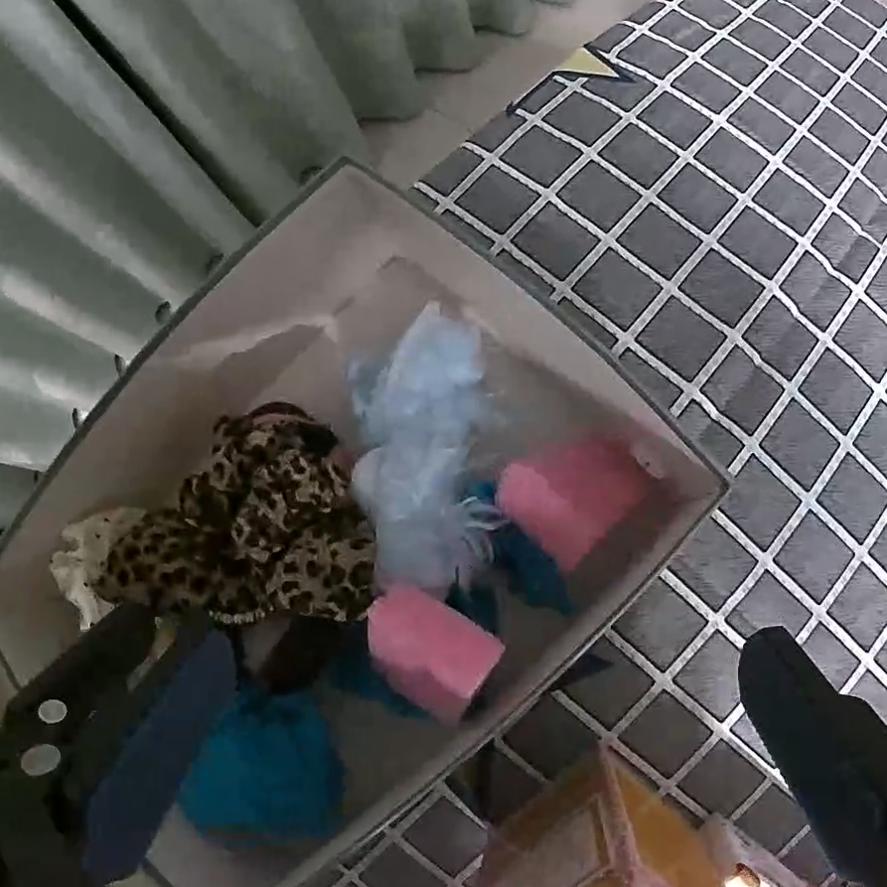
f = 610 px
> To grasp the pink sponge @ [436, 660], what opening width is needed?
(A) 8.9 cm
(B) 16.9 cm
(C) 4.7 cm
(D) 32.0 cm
C
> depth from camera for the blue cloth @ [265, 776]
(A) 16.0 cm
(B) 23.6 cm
B
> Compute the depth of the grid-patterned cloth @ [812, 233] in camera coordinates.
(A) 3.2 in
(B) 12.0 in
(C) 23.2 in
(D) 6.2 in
B
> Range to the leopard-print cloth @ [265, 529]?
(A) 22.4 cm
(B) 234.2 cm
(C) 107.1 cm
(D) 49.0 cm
A
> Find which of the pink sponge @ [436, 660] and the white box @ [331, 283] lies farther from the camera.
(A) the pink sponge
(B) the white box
B
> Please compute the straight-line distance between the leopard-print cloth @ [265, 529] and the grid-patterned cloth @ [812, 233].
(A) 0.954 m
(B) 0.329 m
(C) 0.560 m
B
